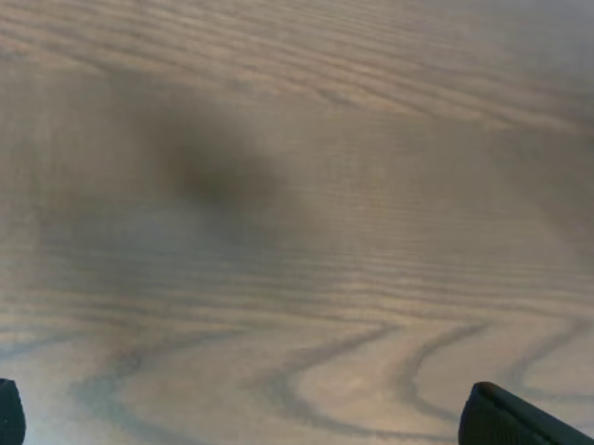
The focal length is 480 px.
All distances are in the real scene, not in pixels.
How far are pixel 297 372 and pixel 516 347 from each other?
18.8cm

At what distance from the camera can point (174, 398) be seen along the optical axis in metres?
0.278

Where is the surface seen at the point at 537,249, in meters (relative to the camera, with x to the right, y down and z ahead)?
(0.204, 0.024, 0.436)

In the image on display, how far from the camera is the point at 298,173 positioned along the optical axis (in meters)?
0.364

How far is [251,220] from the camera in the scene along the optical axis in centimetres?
33.6

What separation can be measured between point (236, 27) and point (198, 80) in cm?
6.4

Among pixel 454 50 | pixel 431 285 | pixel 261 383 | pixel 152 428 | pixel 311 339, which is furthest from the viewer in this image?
pixel 454 50

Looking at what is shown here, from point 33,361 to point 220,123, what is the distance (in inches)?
8.00

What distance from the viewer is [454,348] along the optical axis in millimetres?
370

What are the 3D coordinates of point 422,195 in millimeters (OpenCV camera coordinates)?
(100, -22, 404)

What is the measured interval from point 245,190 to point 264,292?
0.074 metres

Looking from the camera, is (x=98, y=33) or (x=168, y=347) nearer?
(x=168, y=347)

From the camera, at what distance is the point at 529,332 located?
40.3cm

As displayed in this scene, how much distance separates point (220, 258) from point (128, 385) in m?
0.098

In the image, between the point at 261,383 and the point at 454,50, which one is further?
the point at 454,50

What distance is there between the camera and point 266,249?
1.093 feet

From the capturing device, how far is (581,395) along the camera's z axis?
0.403 meters

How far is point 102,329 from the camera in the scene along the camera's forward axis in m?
0.273

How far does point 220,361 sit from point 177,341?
0.030 metres

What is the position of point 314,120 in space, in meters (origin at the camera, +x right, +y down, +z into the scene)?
(0.013, -0.081, 0.385)

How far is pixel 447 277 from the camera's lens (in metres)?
0.388

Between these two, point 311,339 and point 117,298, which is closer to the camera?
point 117,298

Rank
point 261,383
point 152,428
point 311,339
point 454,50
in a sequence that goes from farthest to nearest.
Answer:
point 454,50 > point 311,339 > point 261,383 > point 152,428
